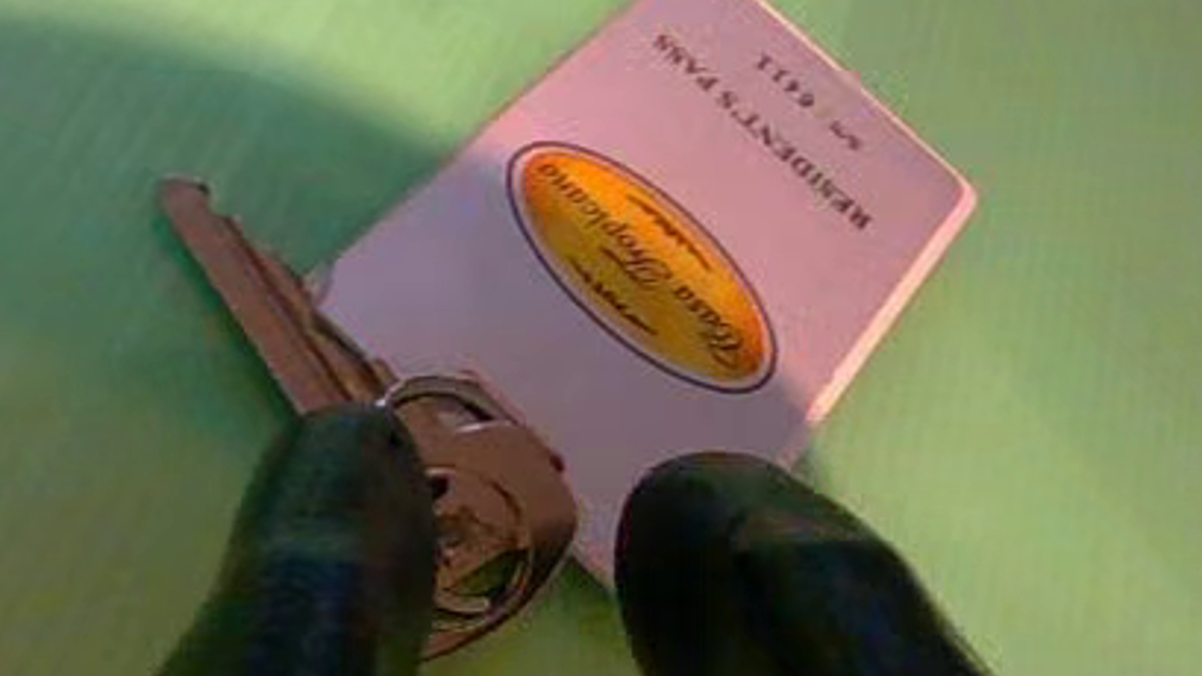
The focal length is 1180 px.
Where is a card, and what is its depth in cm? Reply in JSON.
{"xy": [683, 236], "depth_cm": 14.0}
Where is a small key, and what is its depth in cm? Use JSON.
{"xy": [501, 489], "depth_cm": 11.5}
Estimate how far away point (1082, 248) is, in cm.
17.1
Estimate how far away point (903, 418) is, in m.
0.147
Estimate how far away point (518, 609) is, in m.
0.113
